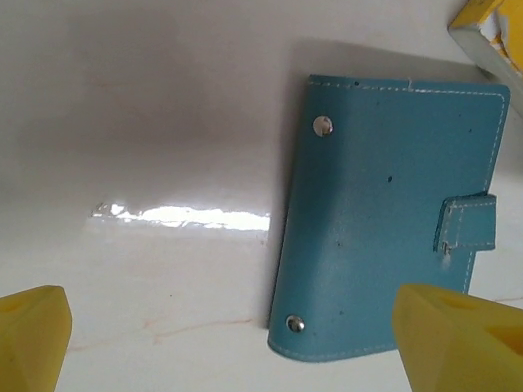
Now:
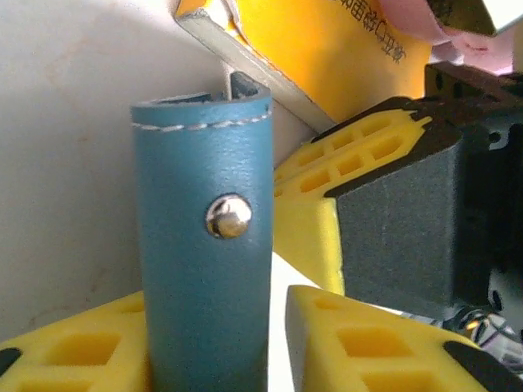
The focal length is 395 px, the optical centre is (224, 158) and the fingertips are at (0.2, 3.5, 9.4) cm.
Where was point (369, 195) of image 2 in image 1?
out of view
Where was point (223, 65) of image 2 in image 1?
[478, 71]
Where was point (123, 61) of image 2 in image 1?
[399, 53]
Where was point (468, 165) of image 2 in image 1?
out of view
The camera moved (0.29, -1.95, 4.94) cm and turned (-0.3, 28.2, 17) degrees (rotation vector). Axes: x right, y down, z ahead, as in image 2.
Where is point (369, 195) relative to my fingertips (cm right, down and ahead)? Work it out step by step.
In image 1: out of view, so can't triangulate
Depth ≈ 10.8 cm
Right of the camera = (x - centre x) * depth / focal length = (369 - 224) * 10.8 / 395 = 4.0 cm
Down from the camera = (y - centre y) * depth / focal length = (195 - 158) * 10.8 / 395 = 1.0 cm
Offset = (right, down, depth) - fingertips = (4.0, 1.0, 10.8) - (0.2, 3.5, 9.4) = (3.8, -2.5, 1.4) cm
Would closing now pinch that exact spot? no
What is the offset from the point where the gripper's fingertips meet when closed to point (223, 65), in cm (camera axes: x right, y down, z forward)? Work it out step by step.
In image 1: (478, 71)
Lens distortion: small, but the point shifts too little to triangulate reliably
Depth ≈ 12.4 cm
Right of the camera = (x - centre x) * depth / focal length = (223 - 224) * 12.4 / 395 = 0.0 cm
Down from the camera = (y - centre y) * depth / focal length = (65 - 158) * 12.4 / 395 = -2.9 cm
Offset = (right, down, depth) - fingertips = (0.0, -2.9, 12.4) - (0.2, 3.5, 9.4) = (-0.2, -6.4, 3.0) cm
Would closing now pinch that exact spot? no
